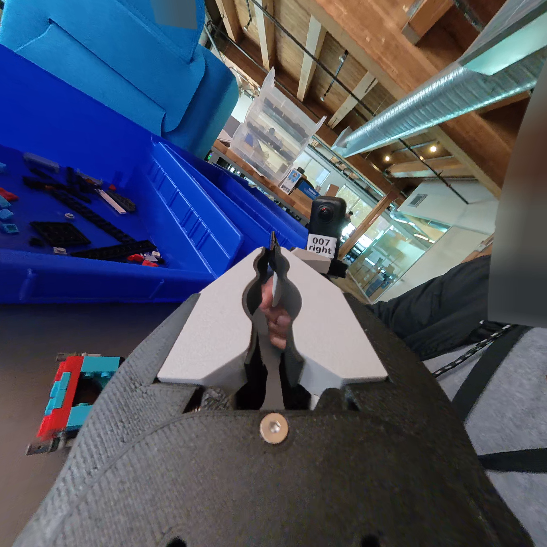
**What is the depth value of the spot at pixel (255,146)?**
148.4 cm.

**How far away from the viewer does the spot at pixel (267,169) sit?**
153.4 cm.

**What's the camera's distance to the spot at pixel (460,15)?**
244.5 cm.

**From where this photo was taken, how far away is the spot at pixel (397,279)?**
491.4 cm.

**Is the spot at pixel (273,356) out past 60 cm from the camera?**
No.

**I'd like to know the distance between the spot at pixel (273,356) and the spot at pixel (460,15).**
409.5 cm.

